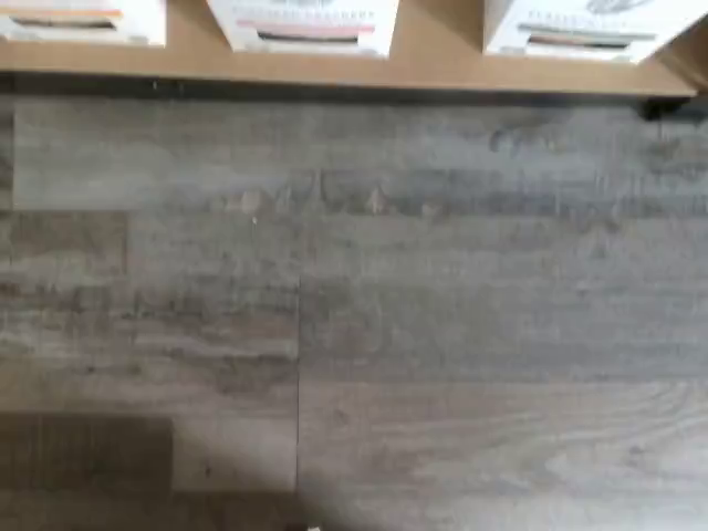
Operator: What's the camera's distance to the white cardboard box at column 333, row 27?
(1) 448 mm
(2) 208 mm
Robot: 1
